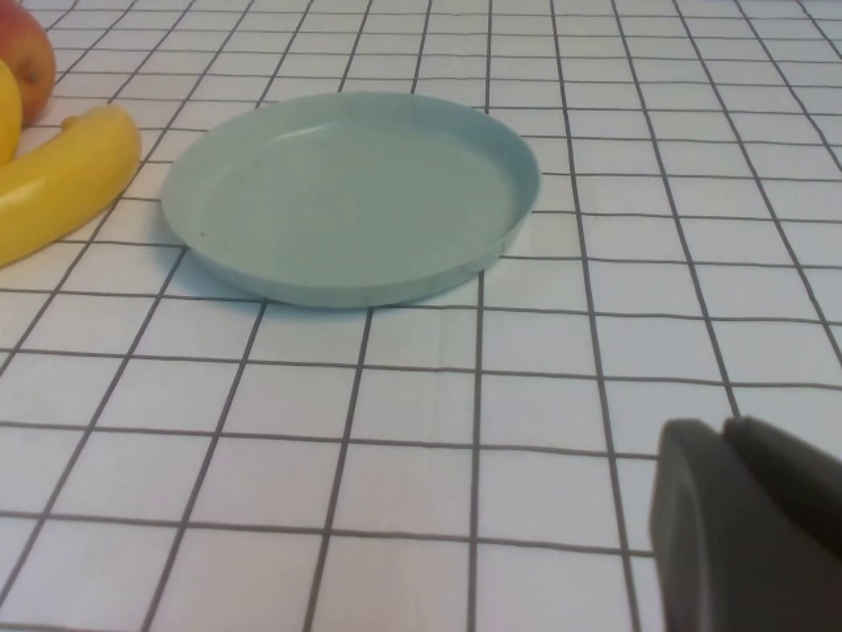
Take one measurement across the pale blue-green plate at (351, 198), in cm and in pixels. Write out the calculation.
True size: about 18.6 cm
Edge pixels: (163, 200), (533, 200)
Size in the image = 533 - 163 = 370 px
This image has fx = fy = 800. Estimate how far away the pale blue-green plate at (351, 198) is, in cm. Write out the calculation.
Distance from the camera = focal length * true size / size in the image = 800 * 18.6 / 370 = 40.2 cm
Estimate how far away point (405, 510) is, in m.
0.28
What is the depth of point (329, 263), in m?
0.38
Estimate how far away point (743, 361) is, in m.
0.33
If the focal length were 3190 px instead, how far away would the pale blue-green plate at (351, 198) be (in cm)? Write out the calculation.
Distance from the camera = focal length * true size / size in the image = 3190 * 18.6 / 370 = 160.4 cm
